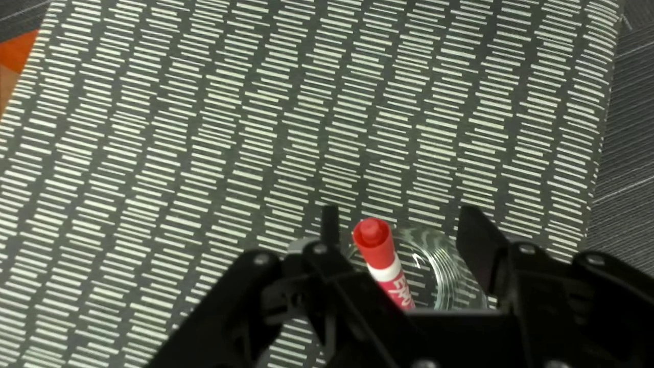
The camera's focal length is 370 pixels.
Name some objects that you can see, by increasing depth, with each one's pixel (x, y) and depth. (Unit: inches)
1. red marker: [372, 236]; 6.7 in
2. clear glass cup: [438, 278]; 10.7 in

